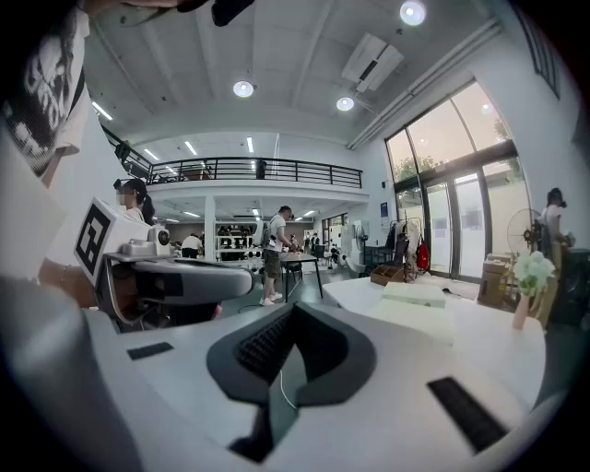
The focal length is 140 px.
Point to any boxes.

[412, 306]

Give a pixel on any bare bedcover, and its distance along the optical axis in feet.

not in view

